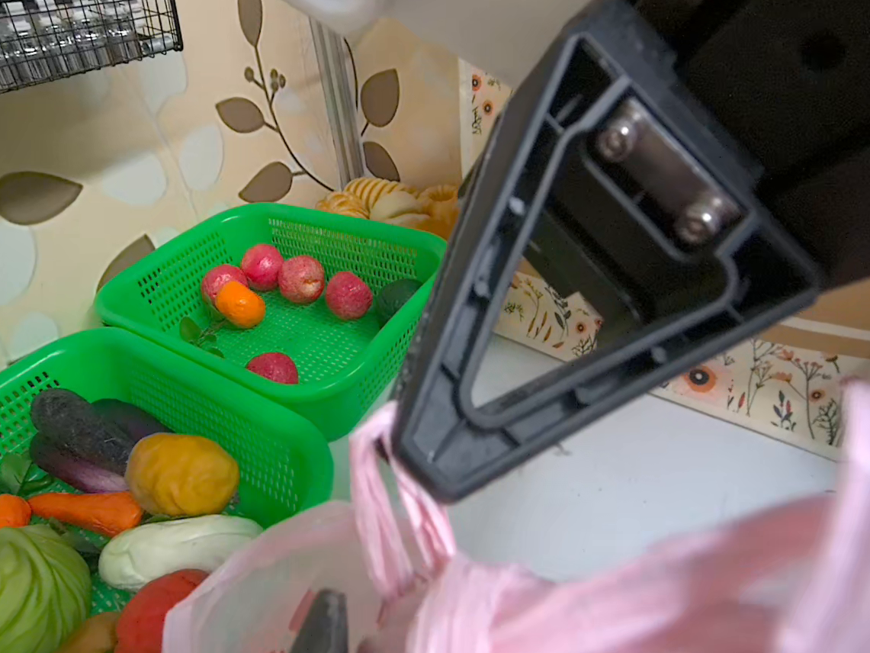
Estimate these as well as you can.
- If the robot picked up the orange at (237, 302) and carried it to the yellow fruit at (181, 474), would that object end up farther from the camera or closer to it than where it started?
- Closer
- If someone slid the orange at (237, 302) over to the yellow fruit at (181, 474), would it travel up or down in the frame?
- Down
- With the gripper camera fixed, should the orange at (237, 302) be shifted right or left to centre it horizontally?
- Right
